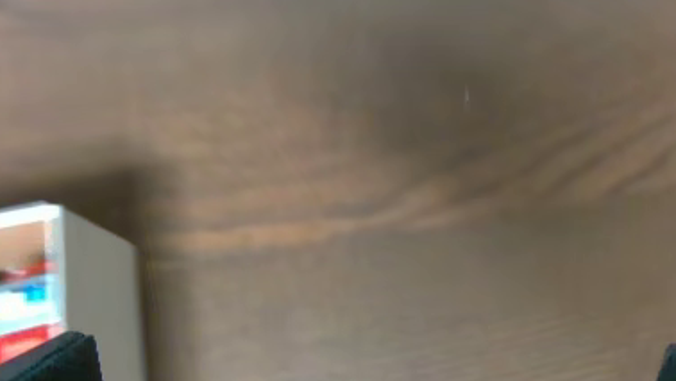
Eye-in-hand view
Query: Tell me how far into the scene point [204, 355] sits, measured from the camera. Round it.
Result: about 0.37 meters
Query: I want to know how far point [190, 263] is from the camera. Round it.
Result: about 0.39 meters
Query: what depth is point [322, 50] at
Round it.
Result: about 0.43 meters
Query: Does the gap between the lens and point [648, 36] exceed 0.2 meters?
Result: yes
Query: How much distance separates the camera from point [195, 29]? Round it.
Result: about 0.45 meters
